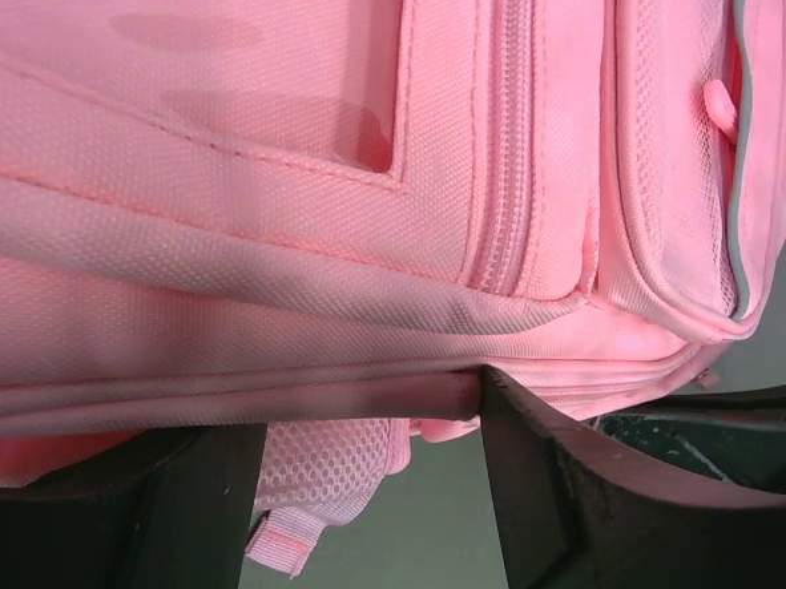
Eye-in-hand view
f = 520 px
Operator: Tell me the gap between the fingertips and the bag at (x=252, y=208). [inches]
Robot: 3.2
